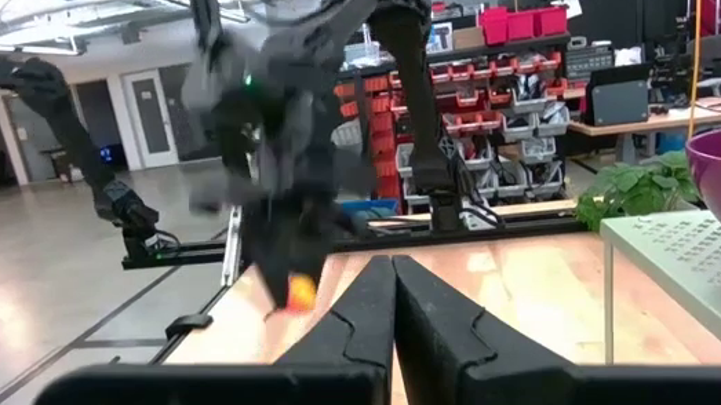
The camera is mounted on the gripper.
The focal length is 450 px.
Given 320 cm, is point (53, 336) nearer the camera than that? Yes.
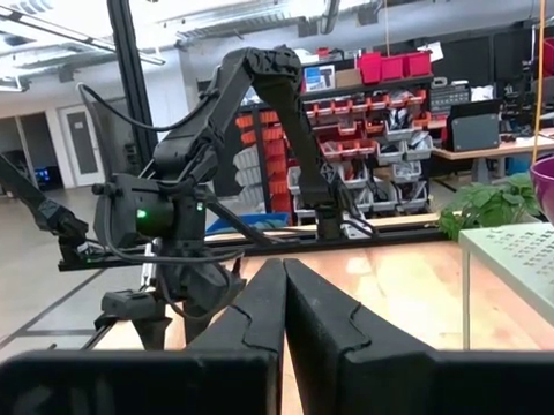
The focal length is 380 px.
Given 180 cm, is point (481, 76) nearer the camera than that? No.
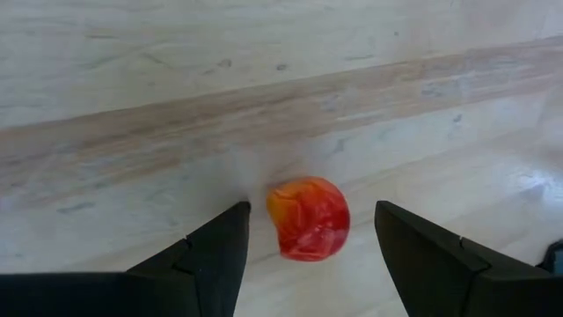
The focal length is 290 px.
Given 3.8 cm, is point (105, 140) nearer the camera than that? No.
